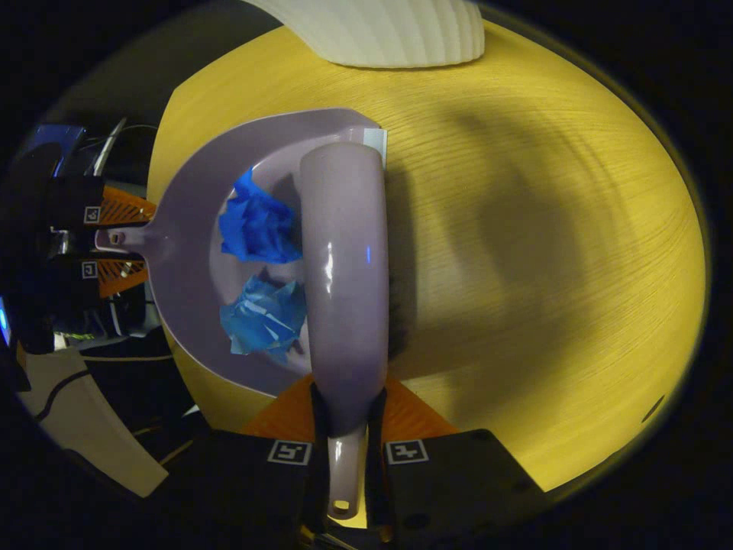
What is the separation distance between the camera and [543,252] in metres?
0.122

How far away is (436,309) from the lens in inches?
5.75

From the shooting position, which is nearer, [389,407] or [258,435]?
[258,435]

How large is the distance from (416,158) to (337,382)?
0.150 meters

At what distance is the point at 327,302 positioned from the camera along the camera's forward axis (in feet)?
0.324

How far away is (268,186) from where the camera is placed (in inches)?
6.35

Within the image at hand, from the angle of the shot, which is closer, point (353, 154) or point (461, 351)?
point (353, 154)

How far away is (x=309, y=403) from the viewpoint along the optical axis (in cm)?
9.7

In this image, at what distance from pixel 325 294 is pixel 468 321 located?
0.094 meters

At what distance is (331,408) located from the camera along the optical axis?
102 mm

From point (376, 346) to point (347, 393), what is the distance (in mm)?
30

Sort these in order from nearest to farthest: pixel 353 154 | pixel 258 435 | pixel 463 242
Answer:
pixel 258 435
pixel 353 154
pixel 463 242

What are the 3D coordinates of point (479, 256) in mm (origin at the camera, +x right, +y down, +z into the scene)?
(67, -13, 134)

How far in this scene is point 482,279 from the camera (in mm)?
135

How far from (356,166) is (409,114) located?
0.086m

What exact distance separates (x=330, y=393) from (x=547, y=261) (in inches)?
5.91

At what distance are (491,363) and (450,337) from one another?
0.038 m

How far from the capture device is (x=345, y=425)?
102 mm

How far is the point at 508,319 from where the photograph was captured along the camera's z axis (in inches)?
5.23

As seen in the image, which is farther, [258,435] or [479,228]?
[479,228]

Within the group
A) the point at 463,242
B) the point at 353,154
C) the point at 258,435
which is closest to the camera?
the point at 258,435

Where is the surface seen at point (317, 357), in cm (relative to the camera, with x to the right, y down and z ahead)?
(-2.2, 4.3, 10.4)

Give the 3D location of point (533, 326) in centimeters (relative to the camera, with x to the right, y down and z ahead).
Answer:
(10.9, 3.6, 12.8)
